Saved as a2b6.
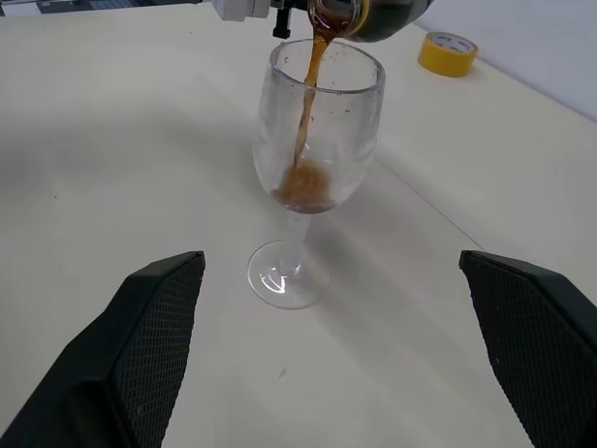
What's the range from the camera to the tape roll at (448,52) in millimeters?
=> 629
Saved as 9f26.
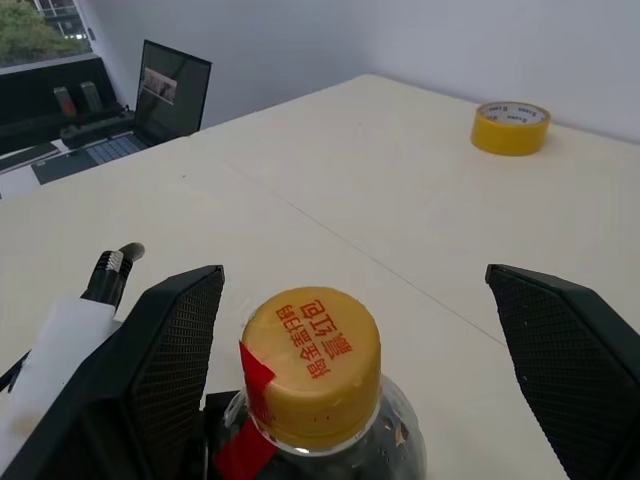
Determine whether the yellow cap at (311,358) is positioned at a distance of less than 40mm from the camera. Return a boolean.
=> False
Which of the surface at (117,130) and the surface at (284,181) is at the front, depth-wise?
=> surface at (284,181)
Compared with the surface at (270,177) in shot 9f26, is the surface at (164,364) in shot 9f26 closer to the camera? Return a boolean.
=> True
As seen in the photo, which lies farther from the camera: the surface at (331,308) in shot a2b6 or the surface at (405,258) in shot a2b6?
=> surface at (405,258) in shot a2b6
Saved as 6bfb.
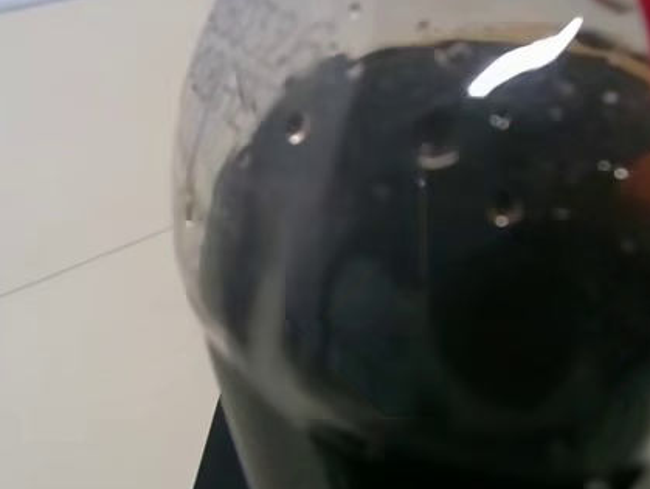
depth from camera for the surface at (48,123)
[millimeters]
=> 377
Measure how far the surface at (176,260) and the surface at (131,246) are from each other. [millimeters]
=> 25
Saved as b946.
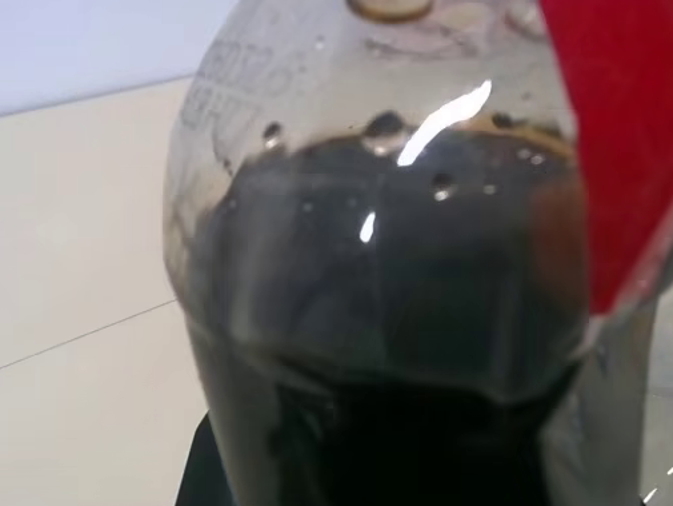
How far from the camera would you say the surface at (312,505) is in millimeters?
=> 97
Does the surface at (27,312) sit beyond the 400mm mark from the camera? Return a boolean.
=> False
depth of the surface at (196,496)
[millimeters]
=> 66
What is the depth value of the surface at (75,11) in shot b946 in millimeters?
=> 590
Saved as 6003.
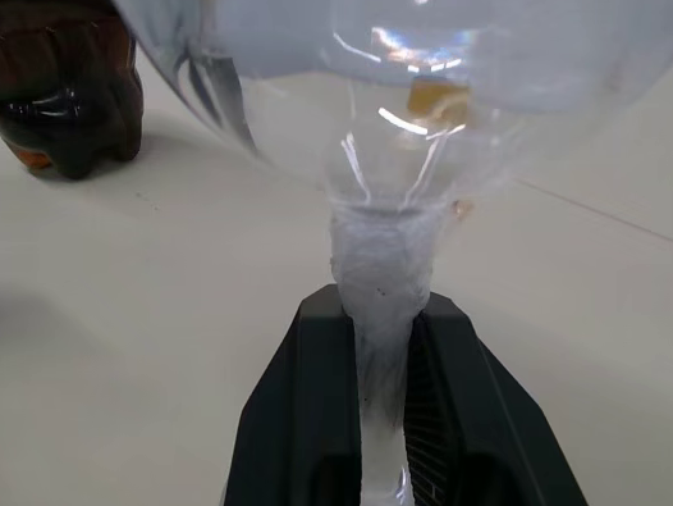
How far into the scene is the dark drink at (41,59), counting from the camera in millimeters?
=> 218
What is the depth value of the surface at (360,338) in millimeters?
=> 77
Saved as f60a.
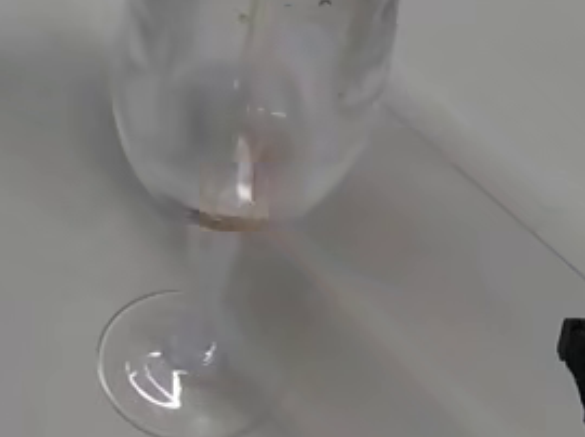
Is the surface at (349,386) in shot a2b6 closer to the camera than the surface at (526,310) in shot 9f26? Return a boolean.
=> False
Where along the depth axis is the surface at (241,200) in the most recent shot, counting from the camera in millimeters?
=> 225
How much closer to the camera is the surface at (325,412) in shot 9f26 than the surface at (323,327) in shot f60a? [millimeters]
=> 268
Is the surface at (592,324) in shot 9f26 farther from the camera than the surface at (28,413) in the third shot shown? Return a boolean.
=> False
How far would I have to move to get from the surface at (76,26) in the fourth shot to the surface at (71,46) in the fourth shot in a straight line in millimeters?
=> 25
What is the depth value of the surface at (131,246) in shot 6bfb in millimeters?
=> 270
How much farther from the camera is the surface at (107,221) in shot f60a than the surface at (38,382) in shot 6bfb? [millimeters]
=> 141
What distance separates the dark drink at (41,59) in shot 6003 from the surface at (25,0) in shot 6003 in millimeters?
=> 25
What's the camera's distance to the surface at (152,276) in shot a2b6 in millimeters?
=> 77
